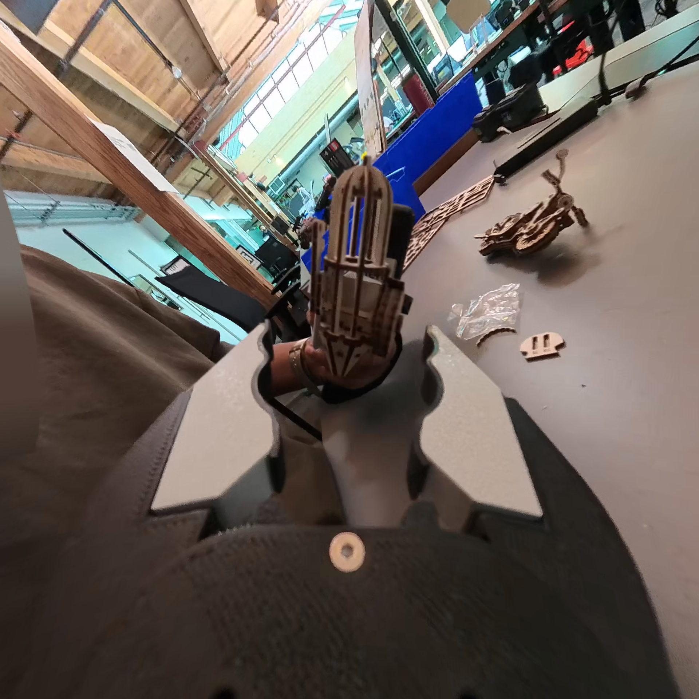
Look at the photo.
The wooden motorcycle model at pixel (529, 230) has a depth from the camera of 25.7 centimetres.
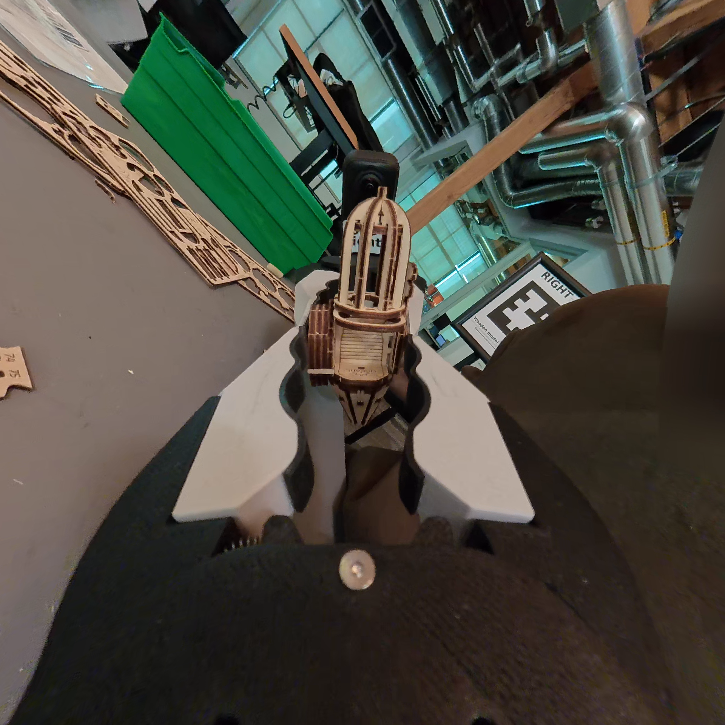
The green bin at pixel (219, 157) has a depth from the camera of 38.7 centimetres.
